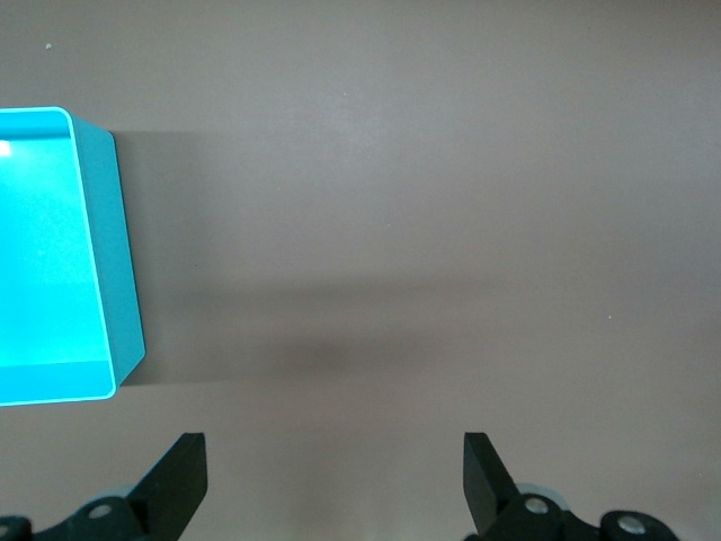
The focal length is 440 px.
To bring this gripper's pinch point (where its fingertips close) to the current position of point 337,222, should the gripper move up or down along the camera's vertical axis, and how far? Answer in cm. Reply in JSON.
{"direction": "up", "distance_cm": 13.2}

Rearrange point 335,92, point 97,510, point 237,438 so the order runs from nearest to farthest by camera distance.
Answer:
point 97,510
point 335,92
point 237,438

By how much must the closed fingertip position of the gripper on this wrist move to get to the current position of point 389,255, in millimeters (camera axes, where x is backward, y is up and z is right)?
(-428, 89, 44)

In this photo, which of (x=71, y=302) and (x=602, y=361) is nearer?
(x=71, y=302)

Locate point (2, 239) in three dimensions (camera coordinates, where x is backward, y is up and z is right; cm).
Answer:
(-55.9, 4.6, -46.6)

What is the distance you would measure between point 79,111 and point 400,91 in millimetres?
399

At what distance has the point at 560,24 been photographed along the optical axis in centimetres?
54.3

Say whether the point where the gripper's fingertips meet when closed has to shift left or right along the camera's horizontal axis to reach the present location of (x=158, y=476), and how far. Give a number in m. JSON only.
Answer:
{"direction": "left", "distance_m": 0.047}

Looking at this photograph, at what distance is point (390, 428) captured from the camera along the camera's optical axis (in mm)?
646

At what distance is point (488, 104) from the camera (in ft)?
1.832

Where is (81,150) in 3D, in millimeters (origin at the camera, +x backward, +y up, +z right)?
(-459, 132, -299)

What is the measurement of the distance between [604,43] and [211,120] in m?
0.507

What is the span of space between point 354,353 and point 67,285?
0.396 meters

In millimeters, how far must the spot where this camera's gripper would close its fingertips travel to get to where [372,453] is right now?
531

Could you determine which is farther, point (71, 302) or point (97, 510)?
point (71, 302)

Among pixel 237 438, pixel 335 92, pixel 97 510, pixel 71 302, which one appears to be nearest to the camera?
pixel 97 510

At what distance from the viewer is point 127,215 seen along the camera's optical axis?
56.2 centimetres

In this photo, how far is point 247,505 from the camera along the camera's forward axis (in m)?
0.661

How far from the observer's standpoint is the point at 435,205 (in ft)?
1.908

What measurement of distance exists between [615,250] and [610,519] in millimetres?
597

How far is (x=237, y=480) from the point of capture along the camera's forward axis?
0.651 meters

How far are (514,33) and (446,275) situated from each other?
1.044 feet

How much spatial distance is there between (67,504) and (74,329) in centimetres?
27.7

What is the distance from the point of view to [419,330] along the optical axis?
0.617 m

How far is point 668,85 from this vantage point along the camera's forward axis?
0.565 m

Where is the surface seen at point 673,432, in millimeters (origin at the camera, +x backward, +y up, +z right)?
(-673, -244, 481)

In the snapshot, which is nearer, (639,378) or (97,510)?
(97,510)
